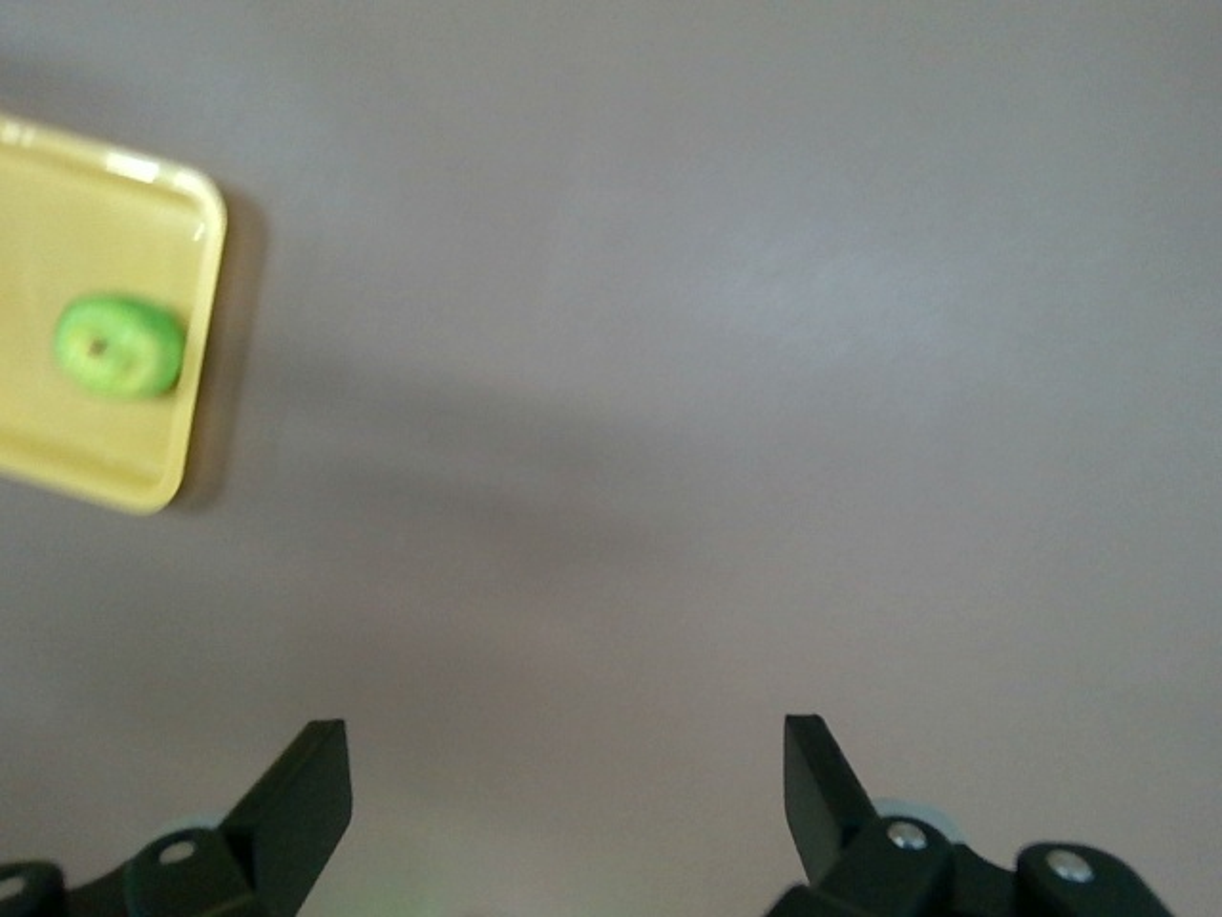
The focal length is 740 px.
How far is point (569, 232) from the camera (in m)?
0.54
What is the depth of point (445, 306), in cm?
55.8
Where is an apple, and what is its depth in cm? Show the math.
Location: (121, 344)
Edge pixels: (110, 396), (127, 296)
Span in pixels = √((127 − 110)² + (396 − 296)²) = 101 px
Physical span ≈ 7.3 cm
Depth = focal length × physical span ÷ span in pixels = 740 × 7.3 ÷ 101 = 53.5 cm
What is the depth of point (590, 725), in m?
0.60
